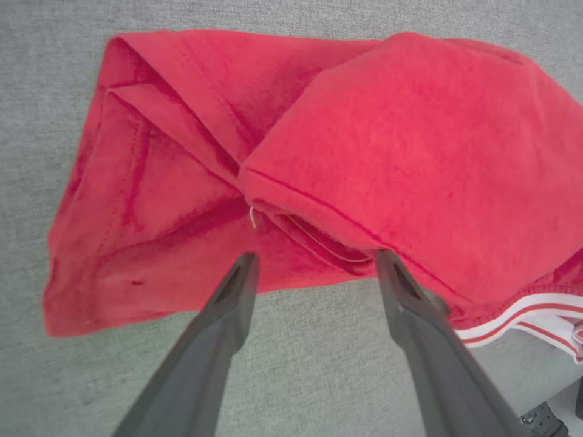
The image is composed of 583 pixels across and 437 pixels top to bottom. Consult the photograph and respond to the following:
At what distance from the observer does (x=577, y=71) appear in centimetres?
23.7

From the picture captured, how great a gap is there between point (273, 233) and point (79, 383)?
0.386ft

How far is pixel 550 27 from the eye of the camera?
22.8 centimetres

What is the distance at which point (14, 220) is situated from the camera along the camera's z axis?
13.9 centimetres

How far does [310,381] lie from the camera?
0.595 feet

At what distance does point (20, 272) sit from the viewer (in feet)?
0.461

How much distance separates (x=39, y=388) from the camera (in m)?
0.146

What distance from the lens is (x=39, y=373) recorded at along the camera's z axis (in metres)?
0.146

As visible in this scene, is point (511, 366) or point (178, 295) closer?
point (178, 295)

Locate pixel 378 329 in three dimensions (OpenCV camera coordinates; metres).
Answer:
(0.056, 0.072, 0.189)

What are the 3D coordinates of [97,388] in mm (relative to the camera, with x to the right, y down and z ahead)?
(-95, 83, 153)

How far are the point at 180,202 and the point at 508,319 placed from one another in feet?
0.706

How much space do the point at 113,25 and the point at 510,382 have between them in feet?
1.219

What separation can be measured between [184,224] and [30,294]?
0.243ft

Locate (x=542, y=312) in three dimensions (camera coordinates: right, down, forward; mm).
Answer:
(171, 65, 185)

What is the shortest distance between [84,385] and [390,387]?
0.177 m

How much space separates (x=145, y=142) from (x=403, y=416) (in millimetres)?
239

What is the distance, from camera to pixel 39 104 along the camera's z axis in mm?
140

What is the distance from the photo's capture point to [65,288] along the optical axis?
5.48 inches

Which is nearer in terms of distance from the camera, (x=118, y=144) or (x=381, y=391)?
(x=118, y=144)

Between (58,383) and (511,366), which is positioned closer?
(58,383)
